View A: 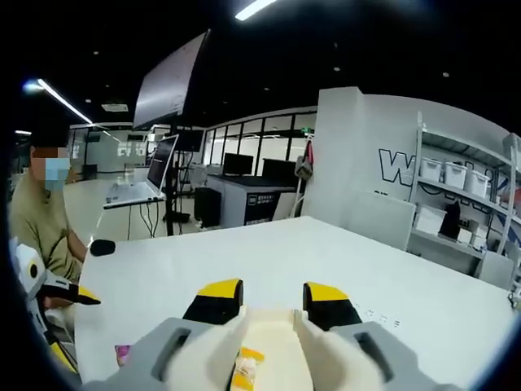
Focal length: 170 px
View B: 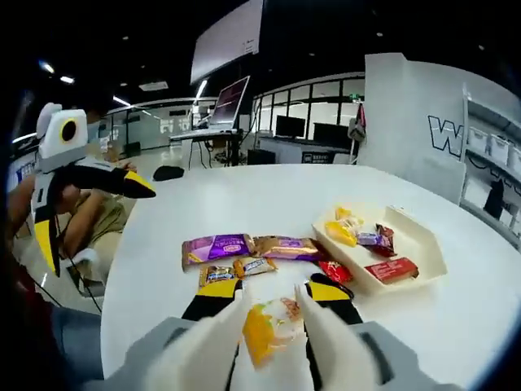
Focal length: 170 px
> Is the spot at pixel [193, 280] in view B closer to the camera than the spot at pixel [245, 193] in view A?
Yes
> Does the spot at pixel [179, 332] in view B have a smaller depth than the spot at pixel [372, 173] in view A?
Yes
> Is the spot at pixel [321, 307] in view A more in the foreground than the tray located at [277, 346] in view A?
Yes
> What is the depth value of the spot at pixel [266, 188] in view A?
7.9 ft
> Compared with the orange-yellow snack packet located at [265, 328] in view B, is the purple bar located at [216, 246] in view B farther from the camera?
Yes
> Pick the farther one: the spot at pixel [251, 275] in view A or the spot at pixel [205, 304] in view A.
The spot at pixel [251, 275] in view A
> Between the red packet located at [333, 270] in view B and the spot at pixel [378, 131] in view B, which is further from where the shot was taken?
The spot at pixel [378, 131] in view B
